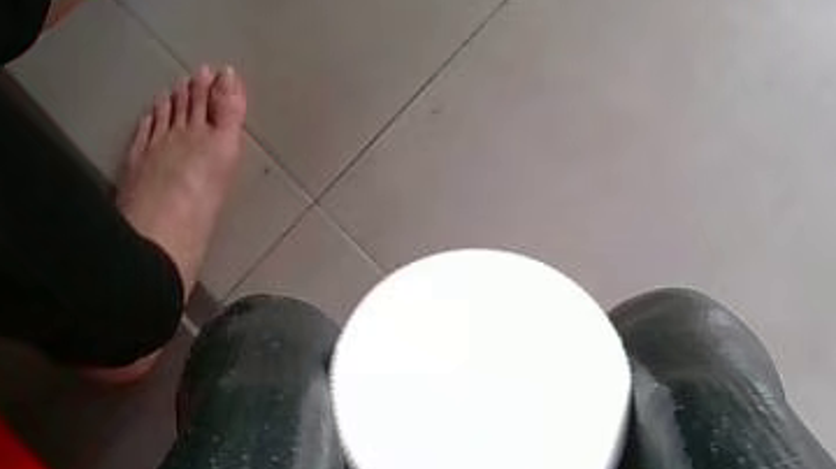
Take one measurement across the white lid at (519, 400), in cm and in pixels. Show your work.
Real size ≈ 2.6 cm
Edge pixels: (333, 400), (628, 400)
Apparent size = 628 − 333 = 295 px
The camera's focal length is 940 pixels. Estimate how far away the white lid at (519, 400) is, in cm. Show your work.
Distance from the camera = focal length × real size / apparent size = 940 × 2.6 / 295 = 8.3 cm
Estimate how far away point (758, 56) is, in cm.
61.8
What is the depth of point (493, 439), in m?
0.080
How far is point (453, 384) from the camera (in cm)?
8.3
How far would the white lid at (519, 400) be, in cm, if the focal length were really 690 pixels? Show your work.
Distance from the camera = focal length × real size / apparent size = 690 × 2.6 / 295 = 6.1 cm
